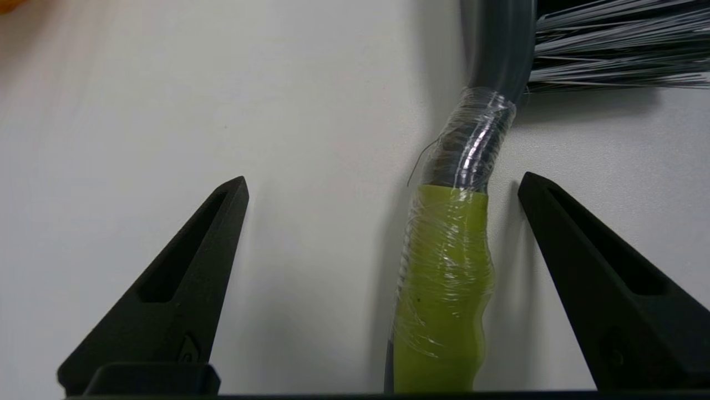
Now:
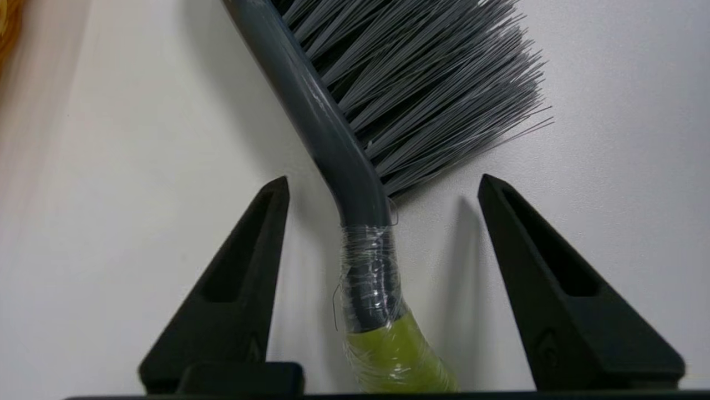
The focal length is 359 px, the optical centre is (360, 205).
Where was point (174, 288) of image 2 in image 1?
[216, 148]
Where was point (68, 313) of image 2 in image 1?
[118, 161]
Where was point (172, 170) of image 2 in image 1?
[225, 36]
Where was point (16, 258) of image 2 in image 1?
[77, 107]
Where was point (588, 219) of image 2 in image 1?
[648, 123]
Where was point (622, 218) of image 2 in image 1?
[688, 124]
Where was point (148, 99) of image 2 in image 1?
out of view
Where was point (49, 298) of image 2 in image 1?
[103, 146]
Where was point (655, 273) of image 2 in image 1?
out of view
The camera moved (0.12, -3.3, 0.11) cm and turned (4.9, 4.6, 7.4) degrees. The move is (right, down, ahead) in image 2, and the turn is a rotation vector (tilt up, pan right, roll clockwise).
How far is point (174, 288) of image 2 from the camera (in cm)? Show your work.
Same point in image 1: (216, 148)
Lens distortion: small
With the camera's turn undone = (216, 148) rotated by (-4.9, -4.6, -7.4) degrees = (178, 199)
Disparity in y = 199 - 288 = -89 px
Pixels from centre = 199 - 205 = -6 px
Depth = (focal length * move down - pixels from centre * move ahead) / disparity = (359 * (-3.3) - (-6) * 0.11) / (-89) = (-1184.7 - (-0.66)) / (-89) = -1184.04 / (-89) = 13.3 cm
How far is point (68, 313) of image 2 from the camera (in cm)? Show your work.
Same point in image 1: (118, 161)
Lens distortion: small
With the camera's turn undone = (118, 161) rotated by (-4.9, -4.6, -7.4) degrees = (73, 225)
Disparity in y = 225 - 313 = -88 px
Pixels from centre = 225 - 205 = 20 px
Depth = (focal length * move down - pixels from centre * move ahead) / disparity = (359 * (-3.3) - 20 * 0.11) / (-88) = (-1184.7 - 2.2) / (-88) = -1186.9 / (-88) = 13.5 cm
